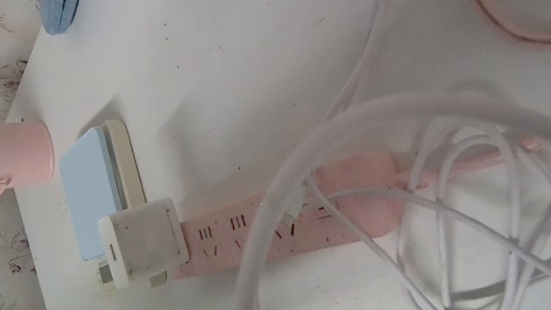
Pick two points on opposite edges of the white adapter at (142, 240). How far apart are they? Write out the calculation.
True size ≈ 5.3 cm
Endpoints: (131, 207), (155, 275)
Apparent size = √((155 - 131)² + (275 - 207)²) = 72 px
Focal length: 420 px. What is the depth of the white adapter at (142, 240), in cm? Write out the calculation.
Depth = focal length · true size / apparent size = 420 · 5.3 / 72 = 30.9 cm
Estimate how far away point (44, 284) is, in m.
0.743
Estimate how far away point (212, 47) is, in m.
0.343
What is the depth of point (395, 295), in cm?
25.3
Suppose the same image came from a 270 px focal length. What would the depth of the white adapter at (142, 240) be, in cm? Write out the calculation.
Depth = focal length · true size / apparent size = 270 · 5.3 / 72 = 19.9 cm
